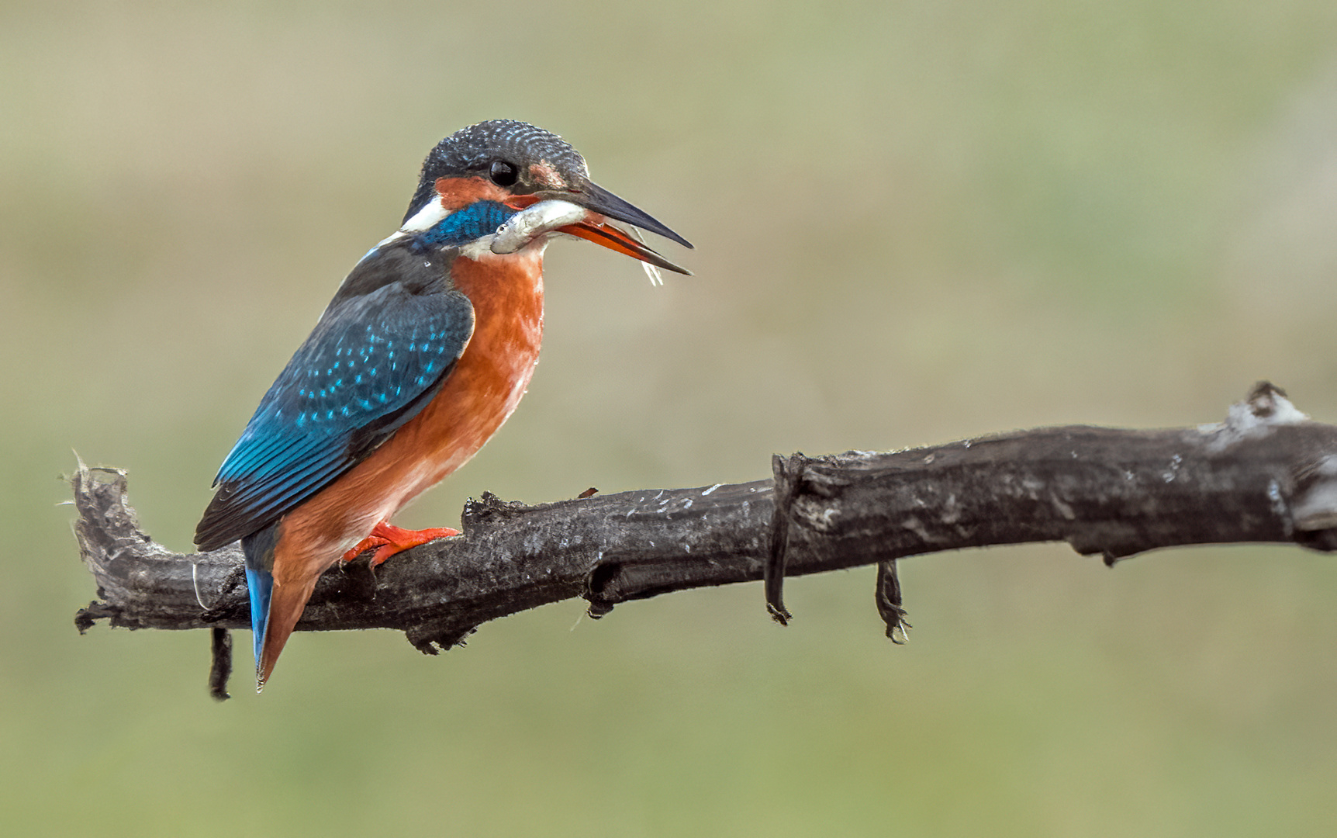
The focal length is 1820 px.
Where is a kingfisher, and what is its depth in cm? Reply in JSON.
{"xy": [408, 365], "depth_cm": 36.8}
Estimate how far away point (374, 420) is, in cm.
37.0
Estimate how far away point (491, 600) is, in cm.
35.9
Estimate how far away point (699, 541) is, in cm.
32.1
